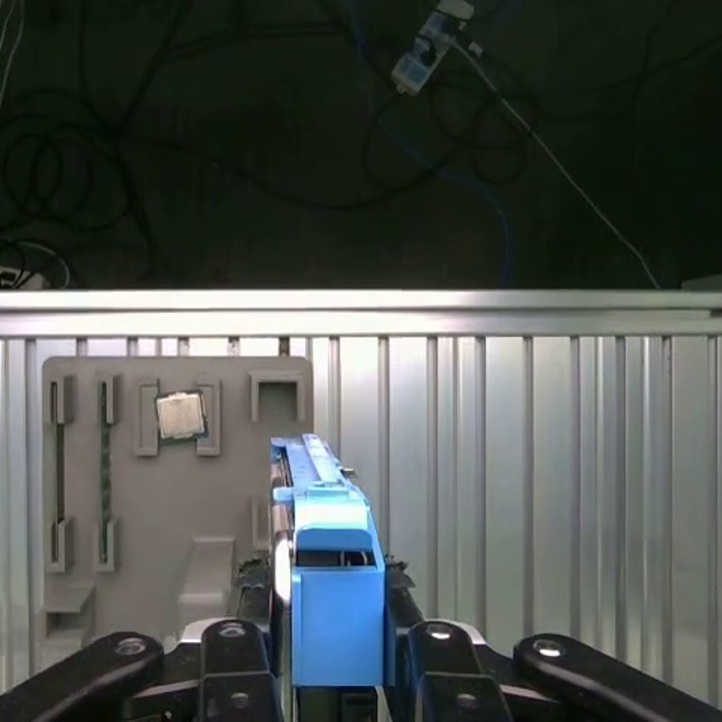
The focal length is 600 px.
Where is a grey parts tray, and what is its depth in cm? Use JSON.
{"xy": [155, 442], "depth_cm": 45.0}
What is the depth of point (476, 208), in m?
1.292
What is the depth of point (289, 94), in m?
1.268
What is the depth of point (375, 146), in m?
1.280
